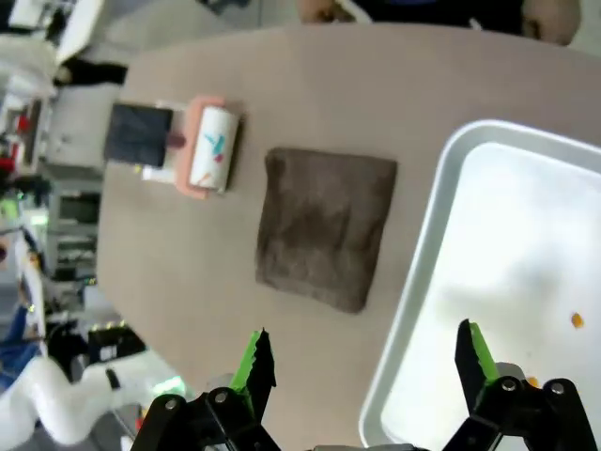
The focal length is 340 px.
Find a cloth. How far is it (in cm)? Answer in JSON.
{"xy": [324, 225], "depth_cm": 36.6}
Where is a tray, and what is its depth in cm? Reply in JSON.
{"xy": [507, 236], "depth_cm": 26.3}
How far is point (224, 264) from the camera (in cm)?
47.7
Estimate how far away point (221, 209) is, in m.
0.482
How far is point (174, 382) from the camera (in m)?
0.765
